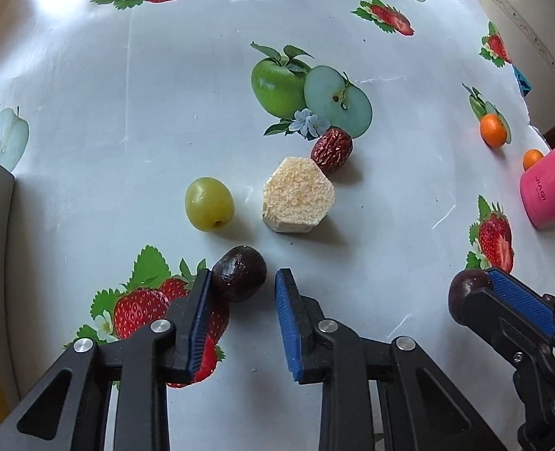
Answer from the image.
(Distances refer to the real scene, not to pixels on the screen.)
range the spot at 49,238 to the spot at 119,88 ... 10.5 cm
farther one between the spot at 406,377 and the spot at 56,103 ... the spot at 56,103
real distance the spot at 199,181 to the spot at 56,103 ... 12.8 cm
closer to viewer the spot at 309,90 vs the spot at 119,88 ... the spot at 119,88
